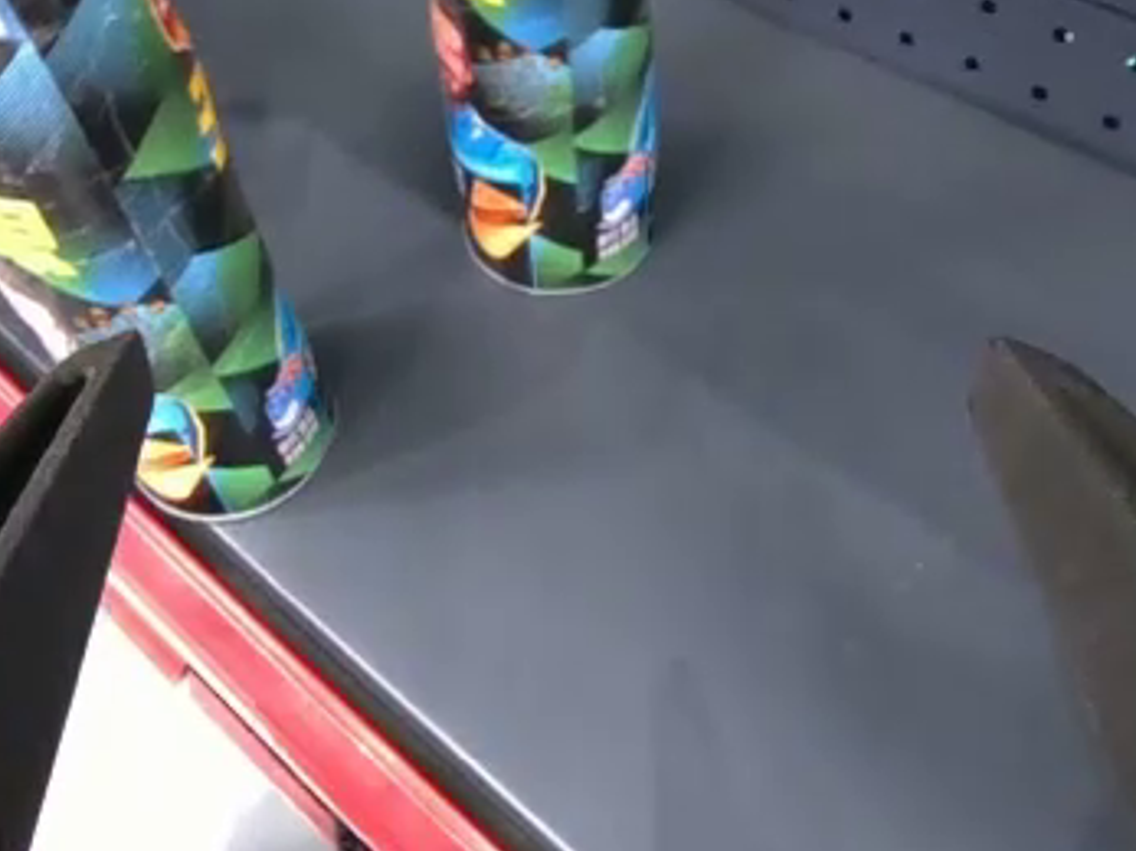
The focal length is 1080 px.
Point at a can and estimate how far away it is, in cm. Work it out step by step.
Location: (538, 14)
Endpoints: (440, 60), (649, 40)
Size in the image = √((649 - 440)² + (60 - 40)²) = 210 px
True size ≈ 5.3 cm
Depth = focal length · true size / size in the image = 1080 · 5.3 / 210 = 27.3 cm
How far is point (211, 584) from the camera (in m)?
0.299
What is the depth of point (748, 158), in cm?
36.7
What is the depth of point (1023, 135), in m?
0.361
